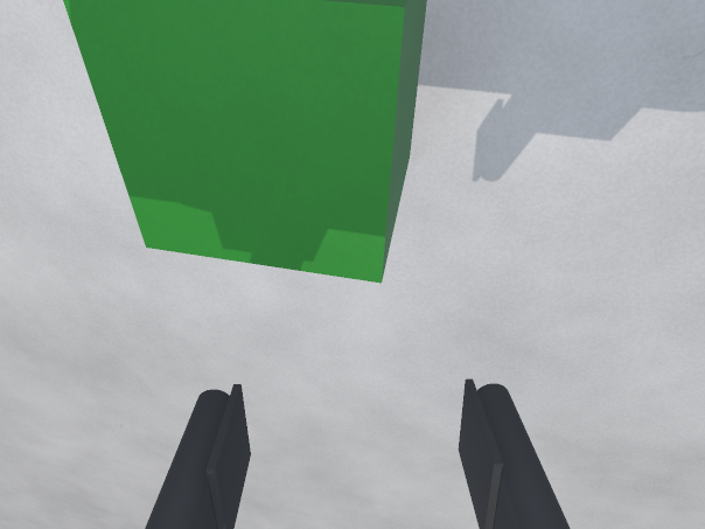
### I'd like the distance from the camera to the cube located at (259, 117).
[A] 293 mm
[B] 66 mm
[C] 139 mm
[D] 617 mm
[B] 66 mm

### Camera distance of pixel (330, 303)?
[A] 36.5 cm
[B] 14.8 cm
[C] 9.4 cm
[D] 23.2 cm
[B] 14.8 cm

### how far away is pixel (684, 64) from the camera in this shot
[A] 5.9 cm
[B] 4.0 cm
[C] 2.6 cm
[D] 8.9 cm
[D] 8.9 cm

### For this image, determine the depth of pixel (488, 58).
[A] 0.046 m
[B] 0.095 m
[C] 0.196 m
[B] 0.095 m

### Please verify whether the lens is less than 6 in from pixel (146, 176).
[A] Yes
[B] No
[A] Yes

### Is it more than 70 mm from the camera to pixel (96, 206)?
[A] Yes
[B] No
[A] Yes

